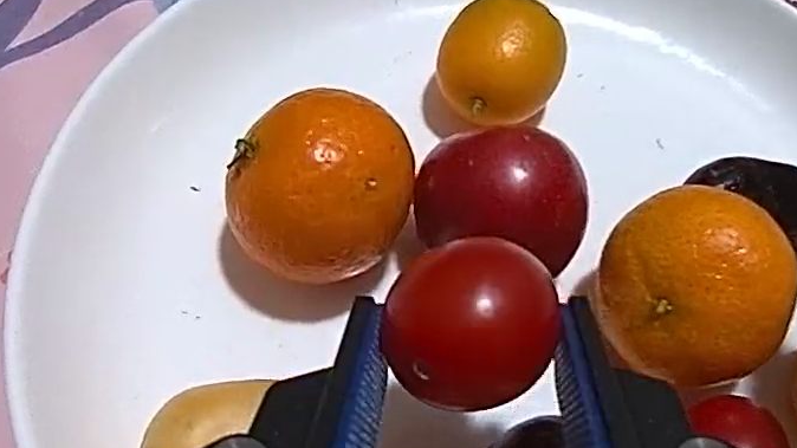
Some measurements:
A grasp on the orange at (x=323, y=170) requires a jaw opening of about 0.040 meters.
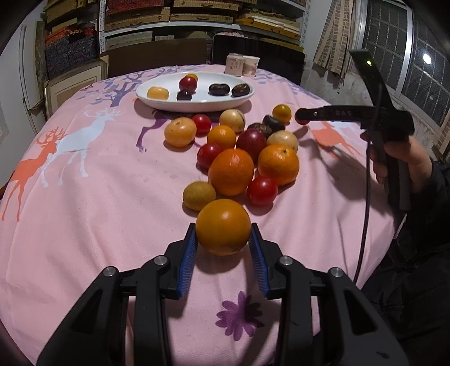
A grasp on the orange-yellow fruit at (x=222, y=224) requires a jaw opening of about 0.035 meters.
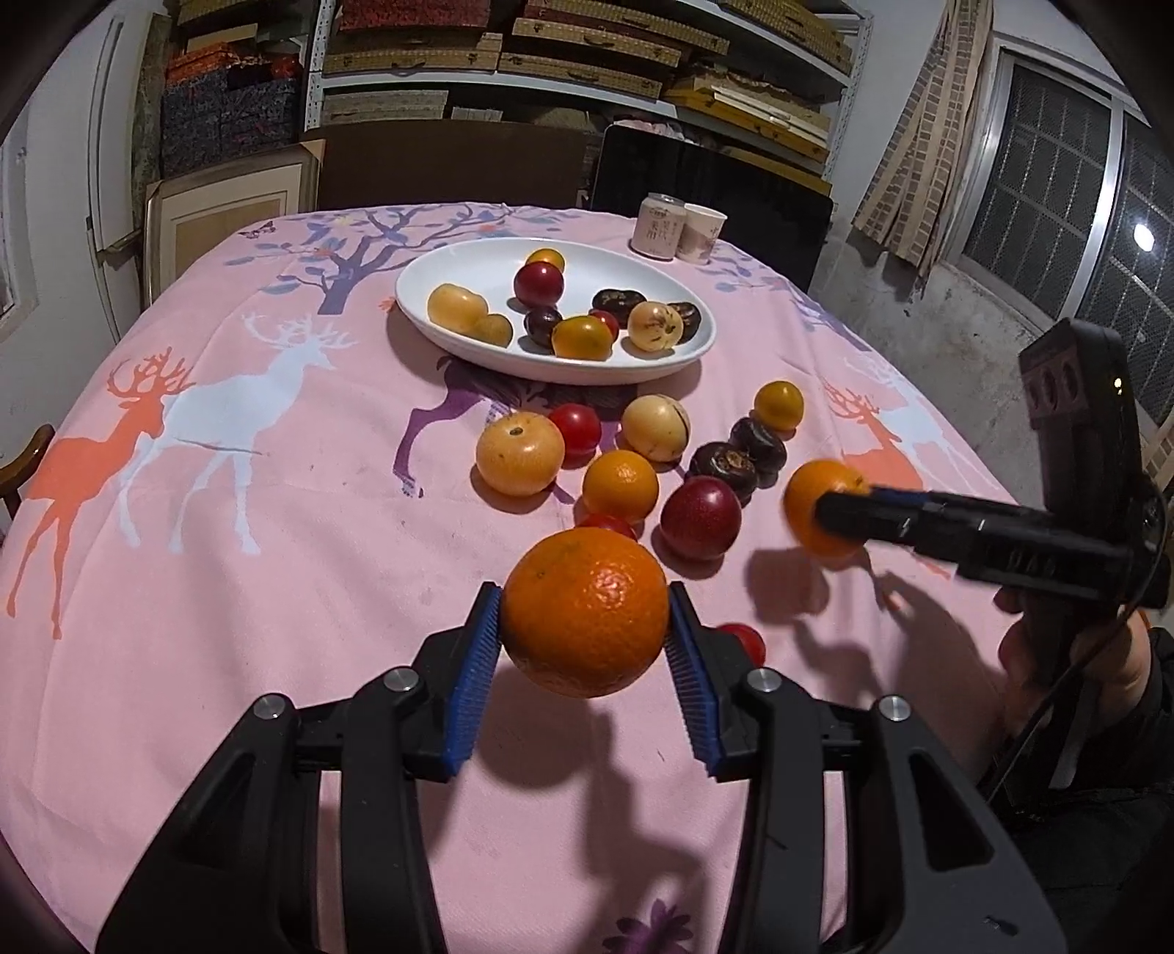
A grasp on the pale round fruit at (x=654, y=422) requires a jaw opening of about 0.038 meters.
